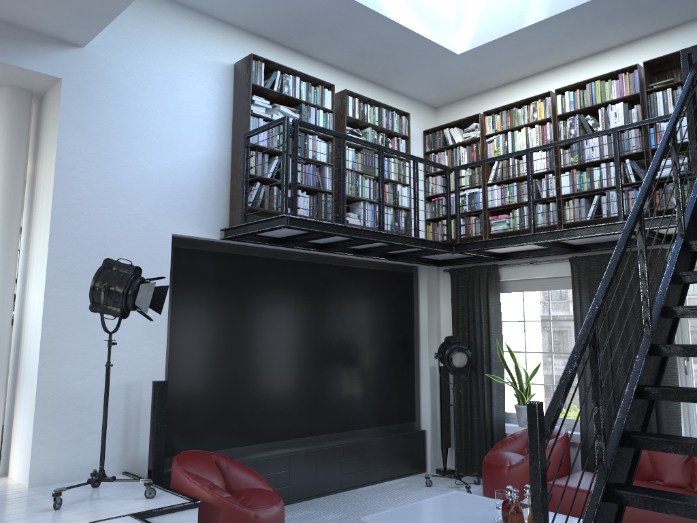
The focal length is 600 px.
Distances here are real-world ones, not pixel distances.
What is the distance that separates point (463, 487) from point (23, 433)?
168 inches

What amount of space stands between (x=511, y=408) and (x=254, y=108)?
4.31m

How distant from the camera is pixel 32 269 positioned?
467cm

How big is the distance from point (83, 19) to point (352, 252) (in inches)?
133

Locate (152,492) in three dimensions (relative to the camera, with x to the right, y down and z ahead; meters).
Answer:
(-1.28, 1.66, 3.92)

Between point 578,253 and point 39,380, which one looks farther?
point 578,253

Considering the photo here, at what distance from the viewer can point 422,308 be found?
7.40 metres

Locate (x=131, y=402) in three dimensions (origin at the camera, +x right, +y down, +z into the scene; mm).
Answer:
(-1702, 1293, 4735)

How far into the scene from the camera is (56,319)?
443cm

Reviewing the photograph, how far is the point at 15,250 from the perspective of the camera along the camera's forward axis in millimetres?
4690

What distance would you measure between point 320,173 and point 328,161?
5.8 inches

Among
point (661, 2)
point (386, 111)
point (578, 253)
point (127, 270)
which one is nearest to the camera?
point (127, 270)

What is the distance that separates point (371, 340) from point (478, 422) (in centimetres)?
153

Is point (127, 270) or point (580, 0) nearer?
point (127, 270)

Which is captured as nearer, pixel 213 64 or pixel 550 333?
pixel 213 64

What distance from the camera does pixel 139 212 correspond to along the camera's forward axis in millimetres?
4960

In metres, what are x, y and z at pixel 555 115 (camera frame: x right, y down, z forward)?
(2.21, -1.30, 6.42)

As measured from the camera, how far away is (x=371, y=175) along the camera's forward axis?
6.51 m

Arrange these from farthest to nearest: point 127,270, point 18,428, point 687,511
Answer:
point 18,428
point 127,270
point 687,511

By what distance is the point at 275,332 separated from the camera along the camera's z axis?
19.3 feet

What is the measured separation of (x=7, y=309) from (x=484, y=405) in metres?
4.87

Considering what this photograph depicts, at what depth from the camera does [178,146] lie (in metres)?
5.28

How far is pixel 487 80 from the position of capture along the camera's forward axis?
23.2 feet
